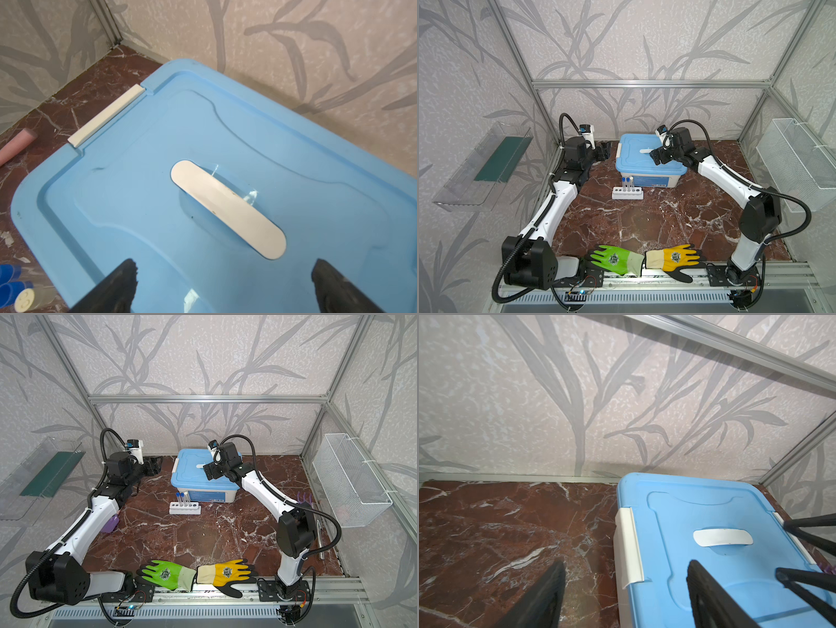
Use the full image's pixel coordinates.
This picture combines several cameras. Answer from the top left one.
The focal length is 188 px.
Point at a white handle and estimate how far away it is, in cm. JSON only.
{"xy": [227, 207], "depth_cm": 15.7}
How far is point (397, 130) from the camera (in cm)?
33.3
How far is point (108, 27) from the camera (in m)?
0.564
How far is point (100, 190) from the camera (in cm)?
17.1
